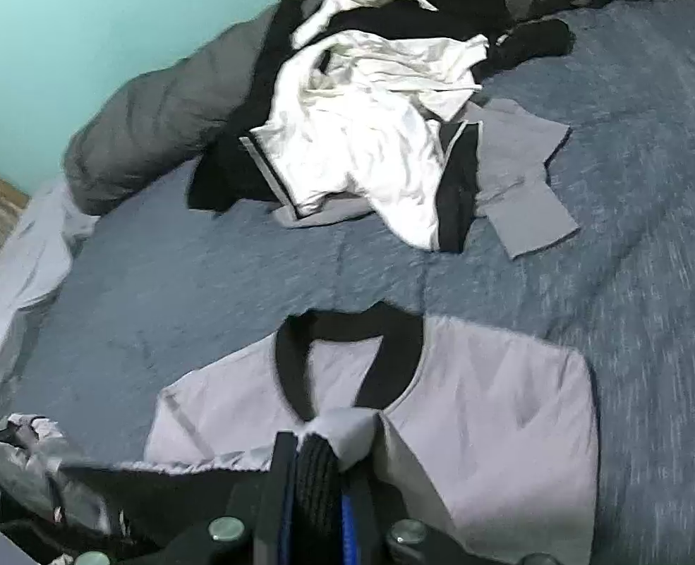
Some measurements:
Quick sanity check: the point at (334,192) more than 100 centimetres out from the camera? No
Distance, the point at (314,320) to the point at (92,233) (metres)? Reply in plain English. The point at (92,233) lies at a distance from the point at (314,320) of about 1.050 metres.
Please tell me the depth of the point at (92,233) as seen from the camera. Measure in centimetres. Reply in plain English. The z-distance from the camera to the point at (92,233) is 117.0 centimetres.
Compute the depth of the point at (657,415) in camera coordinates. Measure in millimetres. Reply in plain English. The z-distance from the camera to the point at (657,415) is 247 millimetres.
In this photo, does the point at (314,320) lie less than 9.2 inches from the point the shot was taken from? No
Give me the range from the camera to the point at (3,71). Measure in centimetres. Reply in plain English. Measured from the camera, the point at (3,71) is 104.5 centimetres away.
